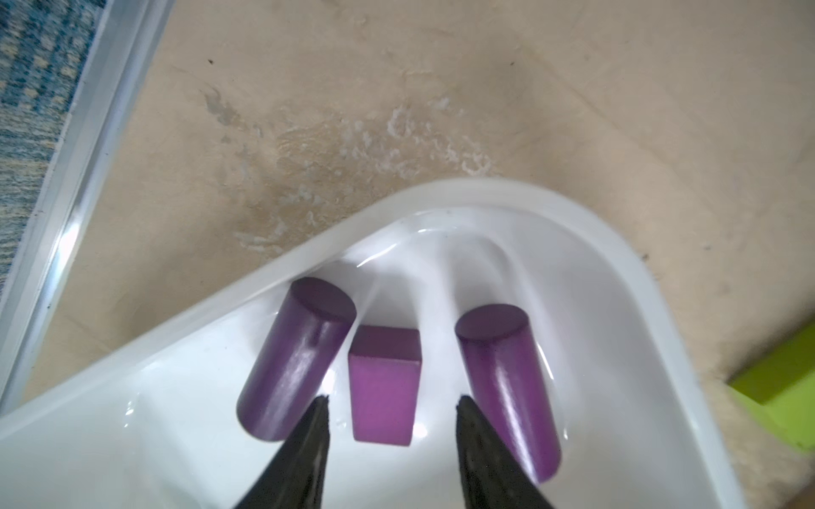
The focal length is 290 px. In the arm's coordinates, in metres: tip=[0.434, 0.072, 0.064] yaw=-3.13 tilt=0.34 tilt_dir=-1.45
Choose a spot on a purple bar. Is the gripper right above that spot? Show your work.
Purple bar: pixel (383, 387)
Going straight down, the gripper lands at: (396, 375)
Gap right in the picture ≈ -0.005 m
Gap up in the picture ≈ -0.006 m
Picture right, in the arm's axes = (cos(yaw), sin(yaw)) = (cos(-3.13), sin(-3.13)) = (-1.000, -0.012)
Picture up, in the arm's axes = (-sin(yaw), cos(yaw)) = (0.012, -1.000)
Move = gap right * picture right + gap up * picture up = -0.005 * (-1.000, -0.012) + (-0.006) * (0.012, -1.000) = (0.005, 0.006) m
Target = tip + move = (0.434, 0.072) + (0.005, 0.006) = (0.439, 0.078) m
Length of the move = sqrt(0.005^2 + 0.006^2) = 0.008 m
Lined up (within 0.02 m)? 0.008 < 0.02, so yes
